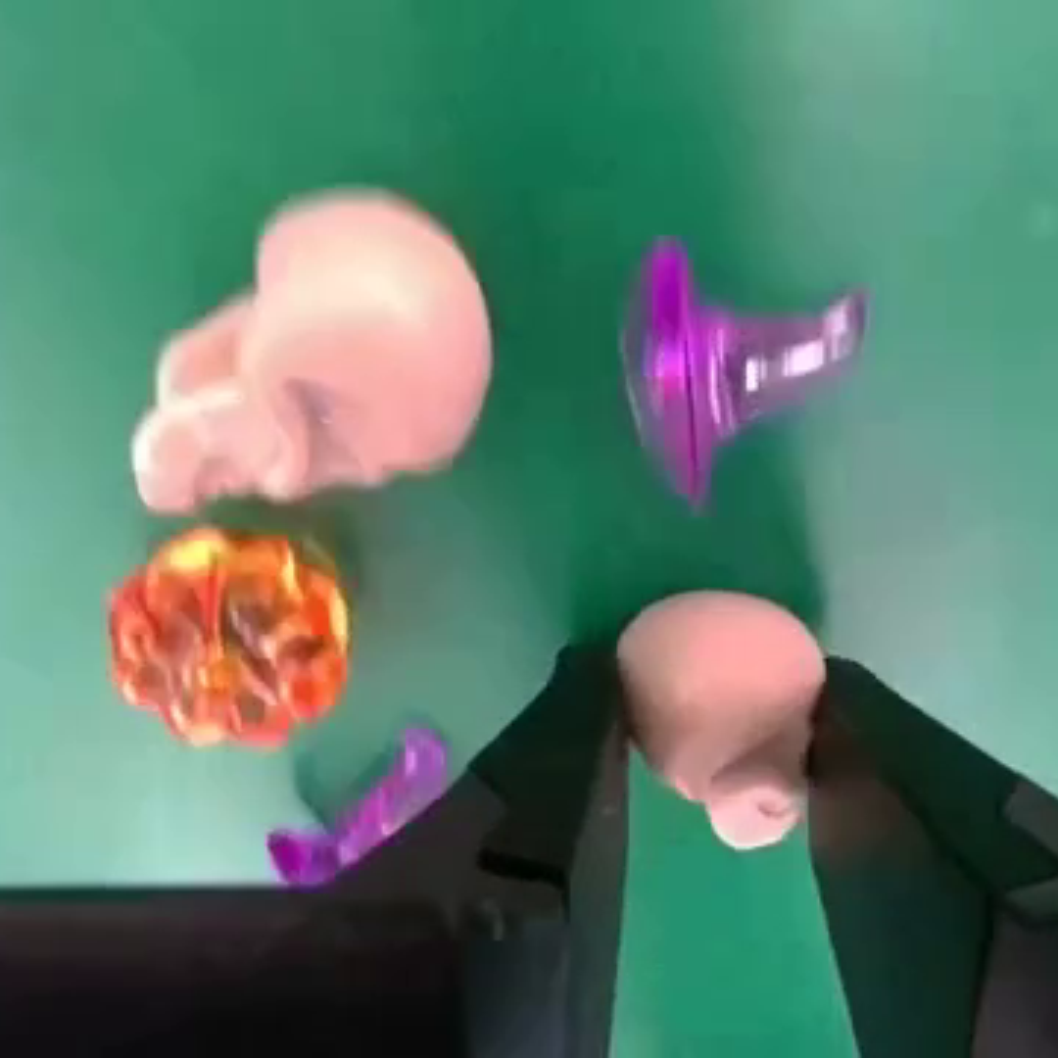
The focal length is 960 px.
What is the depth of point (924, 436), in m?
0.086
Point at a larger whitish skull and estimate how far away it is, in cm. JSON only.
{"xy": [330, 351], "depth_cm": 7.3}
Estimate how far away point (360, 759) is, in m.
0.102
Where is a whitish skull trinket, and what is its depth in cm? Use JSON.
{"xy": [718, 697], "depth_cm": 8.7}
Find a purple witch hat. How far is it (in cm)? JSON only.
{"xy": [724, 360], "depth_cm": 8.1}
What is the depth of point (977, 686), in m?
0.101
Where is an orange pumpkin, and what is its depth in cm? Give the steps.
Position in the image: (227, 630)
Edge pixels: (110, 636), (348, 636)
Size in pixels = 348 − 110 = 238 px
Physical size ≈ 2.1 cm
Distance from the camera = focal length × physical size / size in pixels = 960 × 2.1 / 238 = 8.5 cm
